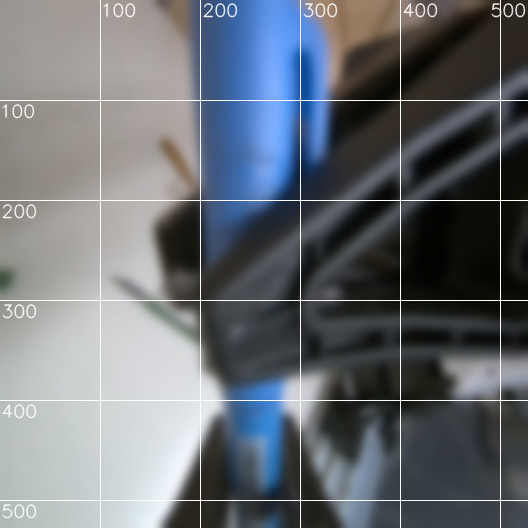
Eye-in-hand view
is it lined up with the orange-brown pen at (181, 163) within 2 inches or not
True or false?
false
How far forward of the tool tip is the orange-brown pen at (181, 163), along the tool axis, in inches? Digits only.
15.7
